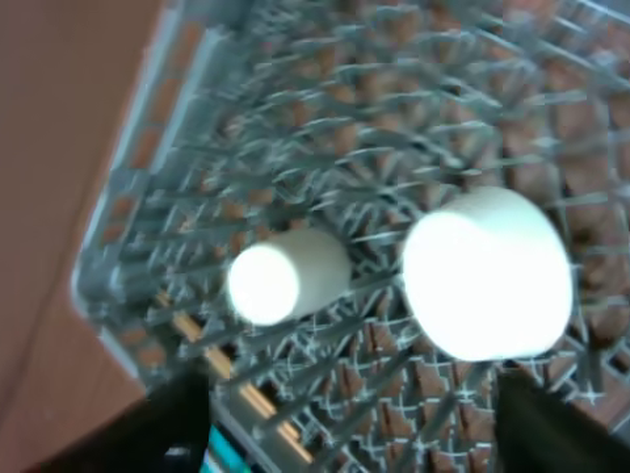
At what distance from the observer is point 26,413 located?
2.534ft

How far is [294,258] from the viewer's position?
1.036 ft

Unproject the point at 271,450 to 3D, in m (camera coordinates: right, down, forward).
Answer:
(-0.044, 0.221, 0.445)

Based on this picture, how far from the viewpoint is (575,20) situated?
28.9cm

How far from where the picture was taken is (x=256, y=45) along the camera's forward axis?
1.414ft

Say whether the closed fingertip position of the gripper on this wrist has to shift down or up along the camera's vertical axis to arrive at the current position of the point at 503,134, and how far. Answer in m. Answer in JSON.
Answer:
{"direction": "up", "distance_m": 0.115}

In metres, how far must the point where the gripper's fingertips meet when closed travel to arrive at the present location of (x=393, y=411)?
0.33

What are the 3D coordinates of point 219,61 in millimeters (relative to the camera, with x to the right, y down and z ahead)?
(-94, -175, 432)

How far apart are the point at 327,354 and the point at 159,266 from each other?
0.25 m

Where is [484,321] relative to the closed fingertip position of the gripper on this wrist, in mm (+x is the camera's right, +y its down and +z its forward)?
(82, 11, 125)

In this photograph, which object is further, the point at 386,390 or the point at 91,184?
the point at 91,184

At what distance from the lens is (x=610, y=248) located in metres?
0.29

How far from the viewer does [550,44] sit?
0.977 feet

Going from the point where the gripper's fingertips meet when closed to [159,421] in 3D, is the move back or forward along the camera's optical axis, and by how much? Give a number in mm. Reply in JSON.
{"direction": "back", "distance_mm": 21}

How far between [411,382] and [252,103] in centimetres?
31.6

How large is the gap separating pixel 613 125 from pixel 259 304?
28.6 cm

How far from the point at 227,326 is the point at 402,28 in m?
0.35

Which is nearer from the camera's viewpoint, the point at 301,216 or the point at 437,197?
the point at 437,197

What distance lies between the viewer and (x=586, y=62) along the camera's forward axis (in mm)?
286

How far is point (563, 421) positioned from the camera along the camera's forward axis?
65 mm

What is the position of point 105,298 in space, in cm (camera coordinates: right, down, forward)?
(-23.5, 7.1, 50.1)

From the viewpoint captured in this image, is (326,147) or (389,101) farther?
(326,147)

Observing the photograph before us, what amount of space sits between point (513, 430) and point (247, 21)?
1.451ft

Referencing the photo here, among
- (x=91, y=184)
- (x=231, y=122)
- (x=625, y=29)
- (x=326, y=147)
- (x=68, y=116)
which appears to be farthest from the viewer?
(x=91, y=184)

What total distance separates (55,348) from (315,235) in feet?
1.84

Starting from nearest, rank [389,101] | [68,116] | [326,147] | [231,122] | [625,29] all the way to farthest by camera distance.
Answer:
[625,29] → [389,101] → [326,147] → [231,122] → [68,116]

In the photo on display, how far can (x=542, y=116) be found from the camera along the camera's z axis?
0.31m
